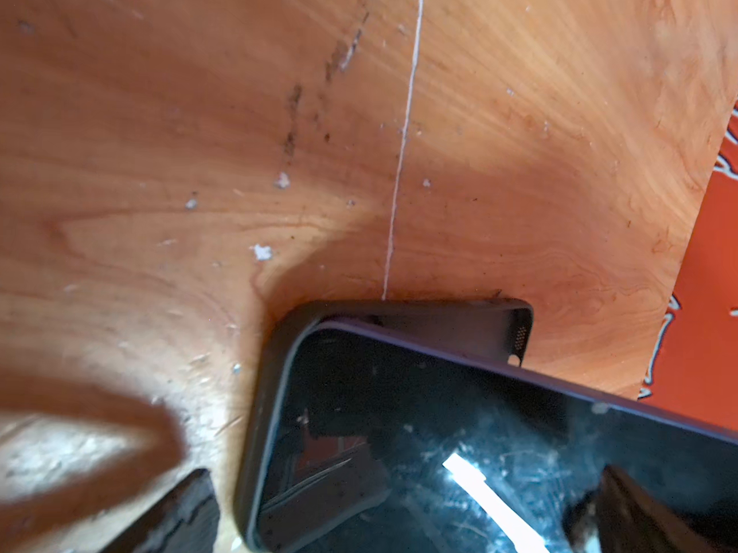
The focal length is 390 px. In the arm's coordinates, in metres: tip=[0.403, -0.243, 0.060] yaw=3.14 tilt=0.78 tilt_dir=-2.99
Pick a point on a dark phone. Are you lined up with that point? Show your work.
Dark phone: pixel (389, 410)
Going straight down, the gripper lands at: (351, 448)
Gap right in the picture: about 0.010 m
Gap up in the picture: about 0.009 m
Picture right, in the arm's axes = (cos(yaw), sin(yaw)) = (cos(3.14), sin(3.14)) = (-1.000, 0.002)
Picture up, in the arm's axes = (-sin(yaw), cos(yaw)) = (-0.002, -1.000)
Move = gap right * picture right + gap up * picture up = 0.010 * (-1.000, 0.002) + 0.009 * (-0.002, -1.000) = (-0.010, -0.009) m
Target = tip + move = (0.403, -0.243) + (-0.010, -0.009) = (0.393, -0.252) m
Length of the move = sqrt((-0.010)^2 + (-0.009)^2) = 0.013 m
Lined up (within 0.02 m)? 0.013 < 0.02, so yes
